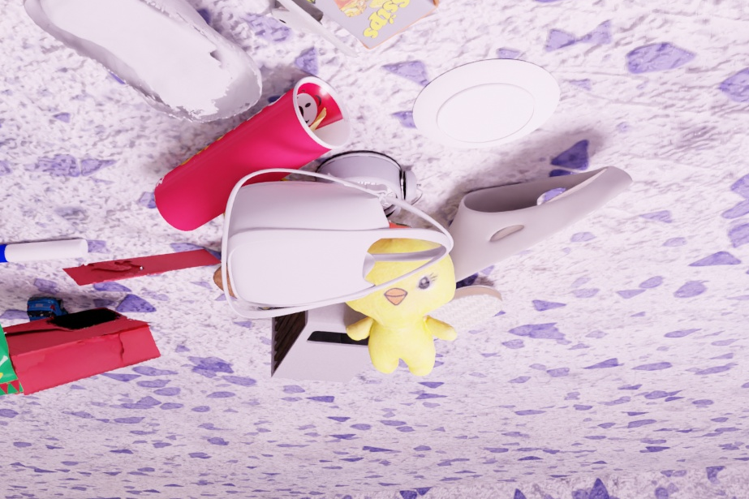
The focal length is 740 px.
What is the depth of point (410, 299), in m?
0.812
